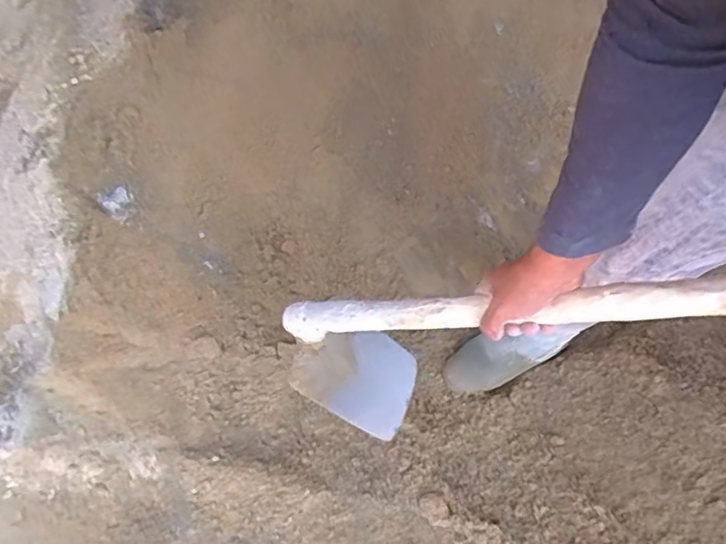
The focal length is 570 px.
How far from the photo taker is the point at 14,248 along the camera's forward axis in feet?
3.49

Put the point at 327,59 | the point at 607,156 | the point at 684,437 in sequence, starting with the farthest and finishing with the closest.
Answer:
the point at 327,59 > the point at 684,437 > the point at 607,156

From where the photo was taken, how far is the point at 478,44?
138.2cm

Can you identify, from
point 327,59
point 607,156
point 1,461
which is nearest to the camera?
point 607,156

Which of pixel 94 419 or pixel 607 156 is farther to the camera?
pixel 94 419

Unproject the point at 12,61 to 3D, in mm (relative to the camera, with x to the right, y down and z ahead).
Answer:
(-773, -466, 1302)

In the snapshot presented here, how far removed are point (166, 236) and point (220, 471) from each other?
0.45 metres

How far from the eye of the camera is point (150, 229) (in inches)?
42.33

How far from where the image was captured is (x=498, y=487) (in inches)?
38.45

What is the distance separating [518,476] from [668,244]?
529 millimetres

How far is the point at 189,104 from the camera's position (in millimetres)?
1092

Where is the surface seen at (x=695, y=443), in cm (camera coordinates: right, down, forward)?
(56.6, 29.3, 95.8)

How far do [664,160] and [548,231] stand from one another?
11.3 centimetres

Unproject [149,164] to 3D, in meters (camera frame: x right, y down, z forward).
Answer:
(-0.387, -0.196, 1.060)

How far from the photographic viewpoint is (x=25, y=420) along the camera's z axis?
3.517 ft

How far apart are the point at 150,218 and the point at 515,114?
0.87 meters

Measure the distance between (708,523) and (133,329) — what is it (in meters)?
1.03

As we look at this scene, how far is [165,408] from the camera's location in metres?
1.14

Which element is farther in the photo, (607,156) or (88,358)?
(88,358)

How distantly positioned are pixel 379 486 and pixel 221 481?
313 mm

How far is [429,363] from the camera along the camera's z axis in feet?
3.75

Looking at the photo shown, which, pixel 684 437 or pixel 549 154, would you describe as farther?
pixel 549 154

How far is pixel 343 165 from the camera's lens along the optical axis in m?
1.27
